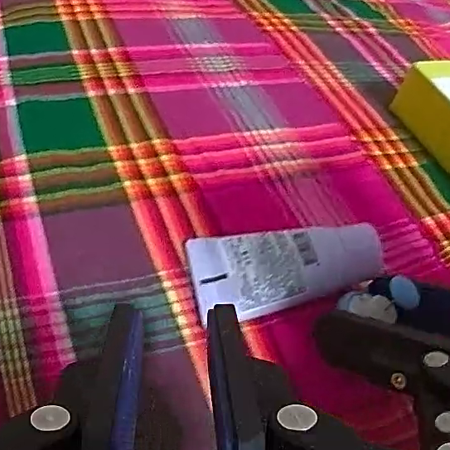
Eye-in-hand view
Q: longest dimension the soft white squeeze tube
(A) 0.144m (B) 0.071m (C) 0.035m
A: (B)
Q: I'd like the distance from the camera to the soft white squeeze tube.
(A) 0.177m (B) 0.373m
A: (A)
